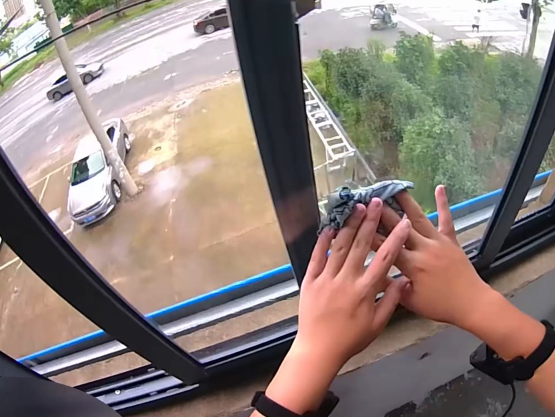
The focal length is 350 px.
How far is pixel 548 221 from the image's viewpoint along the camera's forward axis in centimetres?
60.1

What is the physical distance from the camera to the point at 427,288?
0.335 m

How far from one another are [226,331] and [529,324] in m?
0.553

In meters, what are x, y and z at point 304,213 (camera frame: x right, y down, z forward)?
(0.030, 0.005, 0.374)

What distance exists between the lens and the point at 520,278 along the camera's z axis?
1.888ft

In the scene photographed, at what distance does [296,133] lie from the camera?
11.78 inches

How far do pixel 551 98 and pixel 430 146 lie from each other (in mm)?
5024

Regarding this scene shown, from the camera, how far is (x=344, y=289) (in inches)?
13.31

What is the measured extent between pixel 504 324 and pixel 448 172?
486.4cm

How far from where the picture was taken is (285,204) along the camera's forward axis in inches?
14.03

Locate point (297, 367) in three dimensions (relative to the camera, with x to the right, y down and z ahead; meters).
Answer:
(0.015, 0.165, 0.335)

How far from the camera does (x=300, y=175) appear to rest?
1.107 feet

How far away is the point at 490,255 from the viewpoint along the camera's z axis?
55.7 centimetres

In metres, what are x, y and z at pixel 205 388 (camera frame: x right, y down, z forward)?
(-0.155, 0.331, 0.582)

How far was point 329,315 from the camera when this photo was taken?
0.338 metres
